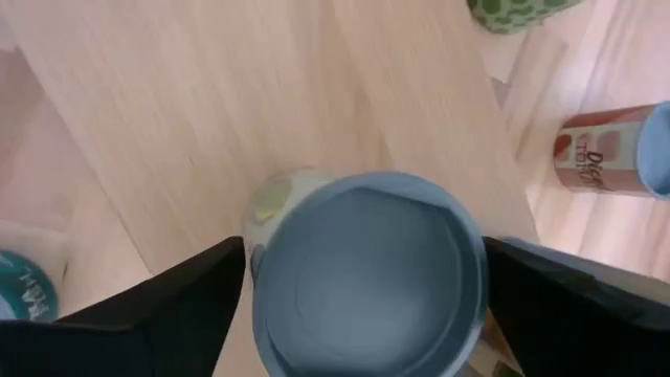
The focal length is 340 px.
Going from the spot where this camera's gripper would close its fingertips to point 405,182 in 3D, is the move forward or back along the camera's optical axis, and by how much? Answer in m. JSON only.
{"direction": "back", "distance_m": 0.020}

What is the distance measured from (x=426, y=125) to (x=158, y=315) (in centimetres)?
15.5

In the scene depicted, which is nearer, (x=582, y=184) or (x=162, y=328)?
(x=162, y=328)

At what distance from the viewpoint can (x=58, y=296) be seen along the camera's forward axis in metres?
0.178

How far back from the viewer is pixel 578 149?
0.242m

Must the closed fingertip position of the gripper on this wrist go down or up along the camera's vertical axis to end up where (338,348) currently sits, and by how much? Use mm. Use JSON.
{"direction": "down", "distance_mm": 27}

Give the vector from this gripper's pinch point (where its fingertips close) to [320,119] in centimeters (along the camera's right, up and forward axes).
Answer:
(-1.7, 5.3, 5.4)

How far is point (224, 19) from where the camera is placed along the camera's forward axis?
0.483 feet

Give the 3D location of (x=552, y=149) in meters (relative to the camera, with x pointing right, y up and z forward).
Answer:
(0.170, 0.032, 0.260)

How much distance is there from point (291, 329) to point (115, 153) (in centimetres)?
10.8

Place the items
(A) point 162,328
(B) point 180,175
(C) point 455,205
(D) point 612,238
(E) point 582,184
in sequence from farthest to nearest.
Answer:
(D) point 612,238
(E) point 582,184
(B) point 180,175
(C) point 455,205
(A) point 162,328

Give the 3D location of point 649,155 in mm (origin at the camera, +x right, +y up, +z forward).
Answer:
(202, 22, 213)

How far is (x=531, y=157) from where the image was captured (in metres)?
0.255

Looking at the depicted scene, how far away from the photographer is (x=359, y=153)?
17.0 cm

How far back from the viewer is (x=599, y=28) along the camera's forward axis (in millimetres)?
262

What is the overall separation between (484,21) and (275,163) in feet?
0.591

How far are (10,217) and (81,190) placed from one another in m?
0.034

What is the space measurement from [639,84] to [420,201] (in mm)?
308

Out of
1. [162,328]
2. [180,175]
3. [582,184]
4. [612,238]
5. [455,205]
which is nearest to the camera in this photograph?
[162,328]

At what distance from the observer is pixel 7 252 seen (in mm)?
168

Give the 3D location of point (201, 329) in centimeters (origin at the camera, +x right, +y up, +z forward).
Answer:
(-3.0, -3.1, 7.6)

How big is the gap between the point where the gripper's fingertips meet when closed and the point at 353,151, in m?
0.071

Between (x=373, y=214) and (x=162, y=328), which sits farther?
(x=373, y=214)

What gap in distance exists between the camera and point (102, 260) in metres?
0.181

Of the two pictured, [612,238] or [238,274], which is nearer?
[238,274]

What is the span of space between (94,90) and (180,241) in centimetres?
7.2

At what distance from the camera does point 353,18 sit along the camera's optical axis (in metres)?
0.163
